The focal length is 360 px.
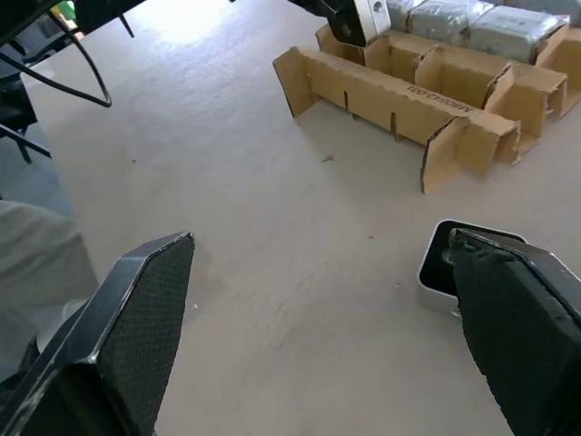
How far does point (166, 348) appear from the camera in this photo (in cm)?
7.9

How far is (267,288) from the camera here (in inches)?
8.30

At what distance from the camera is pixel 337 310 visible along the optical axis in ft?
0.628

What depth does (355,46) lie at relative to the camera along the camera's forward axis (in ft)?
0.839

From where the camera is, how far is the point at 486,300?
81 millimetres

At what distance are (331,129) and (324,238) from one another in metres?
0.105

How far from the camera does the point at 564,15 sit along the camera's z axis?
0.211 m

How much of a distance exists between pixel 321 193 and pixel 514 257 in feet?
0.575

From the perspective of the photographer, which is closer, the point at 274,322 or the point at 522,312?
the point at 522,312

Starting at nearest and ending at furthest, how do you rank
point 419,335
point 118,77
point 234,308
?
point 419,335
point 234,308
point 118,77

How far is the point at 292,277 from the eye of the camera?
211mm

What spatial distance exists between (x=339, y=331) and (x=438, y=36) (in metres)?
0.211

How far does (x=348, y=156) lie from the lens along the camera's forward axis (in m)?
0.262

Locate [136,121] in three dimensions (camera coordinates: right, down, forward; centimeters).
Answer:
(-15.6, -10.0, 37.5)

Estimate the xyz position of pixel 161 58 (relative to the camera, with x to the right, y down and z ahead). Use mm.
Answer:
(-160, -203, 458)

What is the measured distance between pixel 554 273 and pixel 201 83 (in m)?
0.384

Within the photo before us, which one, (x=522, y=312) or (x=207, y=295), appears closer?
(x=522, y=312)

